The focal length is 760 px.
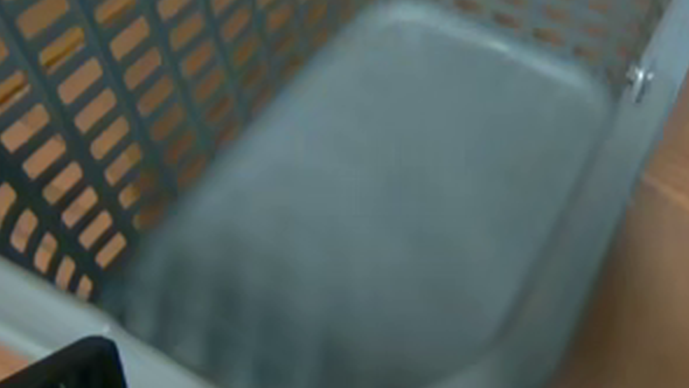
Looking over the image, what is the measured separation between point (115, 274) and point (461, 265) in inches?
8.51

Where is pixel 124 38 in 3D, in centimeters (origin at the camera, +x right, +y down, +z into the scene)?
(-12.0, -8.8, 44.5)

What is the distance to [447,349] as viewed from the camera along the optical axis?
470mm

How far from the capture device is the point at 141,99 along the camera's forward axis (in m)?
0.475

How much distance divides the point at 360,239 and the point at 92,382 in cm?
41.7

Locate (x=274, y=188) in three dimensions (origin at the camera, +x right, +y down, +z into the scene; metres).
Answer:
(-0.046, -0.005, 0.544)

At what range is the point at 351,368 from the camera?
47.0 cm

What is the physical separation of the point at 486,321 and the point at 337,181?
5.70 inches

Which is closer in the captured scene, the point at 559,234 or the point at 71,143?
the point at 559,234

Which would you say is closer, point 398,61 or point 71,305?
point 71,305

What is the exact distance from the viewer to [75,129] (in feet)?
1.409

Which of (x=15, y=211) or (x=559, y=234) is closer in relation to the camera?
(x=559, y=234)

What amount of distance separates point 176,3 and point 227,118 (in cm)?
9.6

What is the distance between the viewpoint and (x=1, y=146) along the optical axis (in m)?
0.391

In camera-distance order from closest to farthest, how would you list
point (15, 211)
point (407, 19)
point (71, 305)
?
1. point (71, 305)
2. point (15, 211)
3. point (407, 19)

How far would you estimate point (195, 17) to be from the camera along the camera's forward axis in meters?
0.478

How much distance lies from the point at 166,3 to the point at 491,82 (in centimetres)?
25.0

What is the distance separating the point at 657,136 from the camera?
9.45 inches

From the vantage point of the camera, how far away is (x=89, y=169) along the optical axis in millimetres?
451

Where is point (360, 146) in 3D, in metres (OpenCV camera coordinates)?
(0.014, -0.036, 0.559)

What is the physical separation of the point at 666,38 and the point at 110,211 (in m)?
0.342

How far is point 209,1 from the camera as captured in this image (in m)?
0.467

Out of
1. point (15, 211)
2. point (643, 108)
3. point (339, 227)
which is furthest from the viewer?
point (339, 227)
